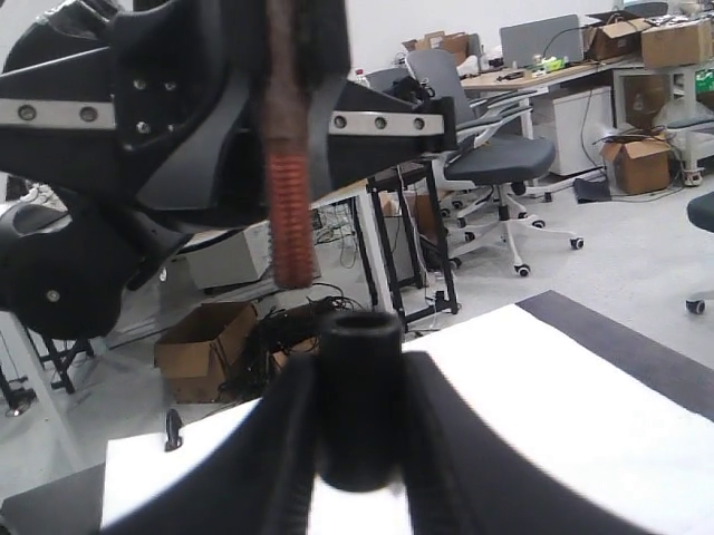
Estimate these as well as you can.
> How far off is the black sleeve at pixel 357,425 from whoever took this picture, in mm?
Approximately 106 millimeters
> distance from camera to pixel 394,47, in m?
Approximately 4.404 meters
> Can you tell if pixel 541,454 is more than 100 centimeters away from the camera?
No
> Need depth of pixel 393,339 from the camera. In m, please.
Approximately 0.108 meters
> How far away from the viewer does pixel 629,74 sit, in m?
Approximately 3.328 meters
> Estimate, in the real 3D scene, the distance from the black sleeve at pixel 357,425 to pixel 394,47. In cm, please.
Approximately 459.8 centimeters
